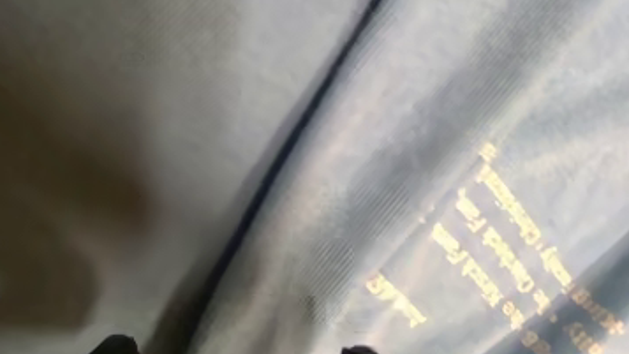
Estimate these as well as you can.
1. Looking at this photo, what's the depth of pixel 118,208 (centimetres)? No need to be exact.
9 cm
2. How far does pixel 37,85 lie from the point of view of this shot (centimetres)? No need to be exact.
8 cm
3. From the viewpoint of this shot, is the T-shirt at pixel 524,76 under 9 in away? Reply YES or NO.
YES
